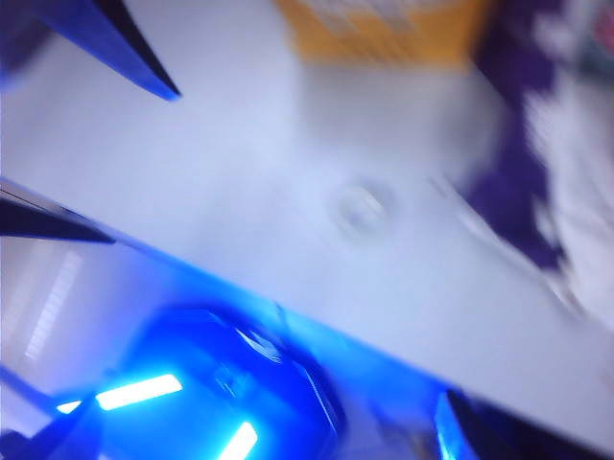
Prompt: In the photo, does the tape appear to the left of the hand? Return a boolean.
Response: False

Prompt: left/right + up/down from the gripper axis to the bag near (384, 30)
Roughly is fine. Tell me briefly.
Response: The move is 6 cm right and 4 cm up.

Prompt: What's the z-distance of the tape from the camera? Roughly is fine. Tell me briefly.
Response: Roughly 38 cm.

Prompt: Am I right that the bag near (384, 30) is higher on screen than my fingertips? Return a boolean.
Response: True.

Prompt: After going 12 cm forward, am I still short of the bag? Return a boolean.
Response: True

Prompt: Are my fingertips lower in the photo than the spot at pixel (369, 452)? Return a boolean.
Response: False.

